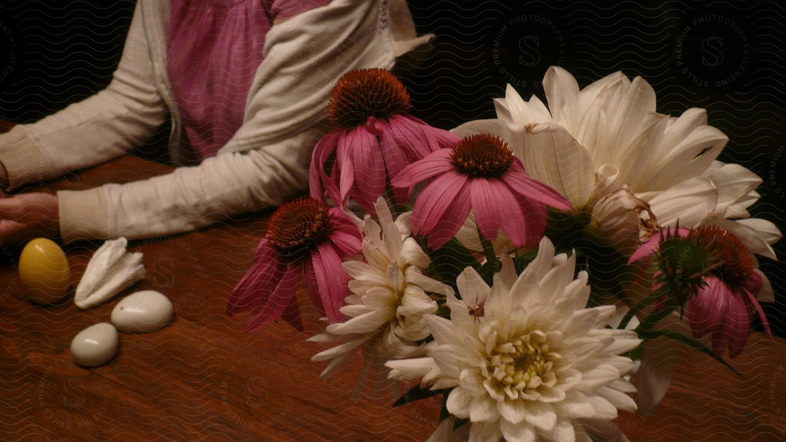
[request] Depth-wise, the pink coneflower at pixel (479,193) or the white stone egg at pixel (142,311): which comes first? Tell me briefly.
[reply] The pink coneflower, it seems.
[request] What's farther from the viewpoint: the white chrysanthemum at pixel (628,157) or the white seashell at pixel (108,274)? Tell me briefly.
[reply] The white seashell.
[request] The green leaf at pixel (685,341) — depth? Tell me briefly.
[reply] 436 millimeters from the camera.
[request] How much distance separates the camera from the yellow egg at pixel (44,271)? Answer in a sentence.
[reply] The camera is 615 millimeters from the yellow egg at pixel (44,271).
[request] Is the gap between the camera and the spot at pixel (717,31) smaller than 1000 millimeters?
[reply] yes
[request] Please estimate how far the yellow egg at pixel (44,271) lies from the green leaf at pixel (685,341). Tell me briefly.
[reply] 462 millimeters or so.
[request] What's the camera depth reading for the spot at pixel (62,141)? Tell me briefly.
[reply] 624 millimeters from the camera.
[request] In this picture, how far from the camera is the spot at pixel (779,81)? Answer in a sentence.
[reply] That's 561 millimeters.
